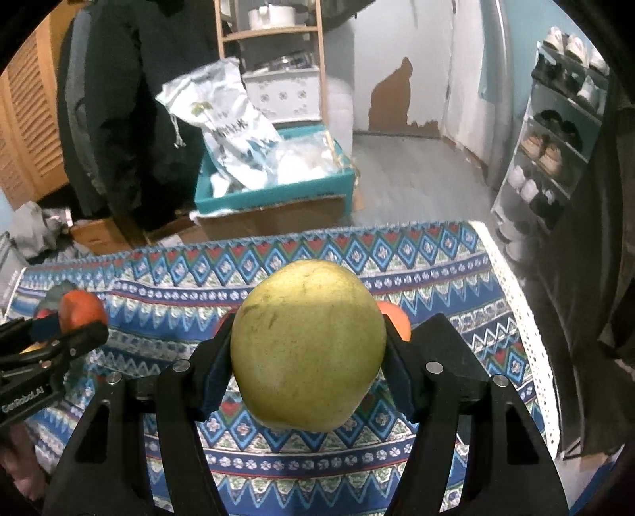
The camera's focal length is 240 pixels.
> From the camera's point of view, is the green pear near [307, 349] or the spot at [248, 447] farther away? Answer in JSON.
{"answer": "spot at [248, 447]"}
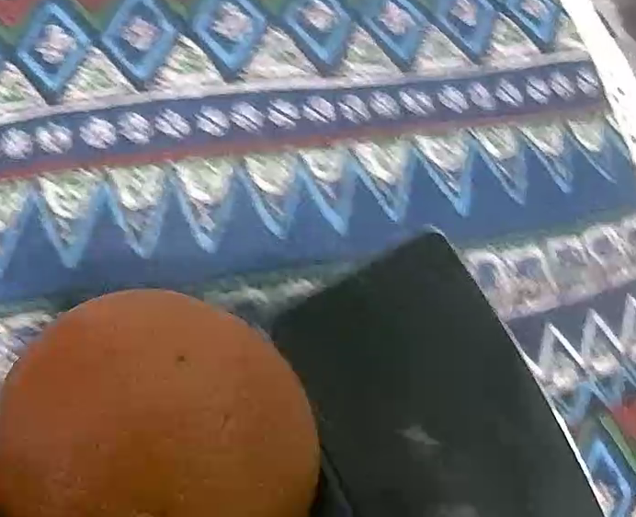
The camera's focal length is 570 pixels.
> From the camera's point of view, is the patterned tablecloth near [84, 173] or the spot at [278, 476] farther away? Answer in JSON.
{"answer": "patterned tablecloth near [84, 173]"}
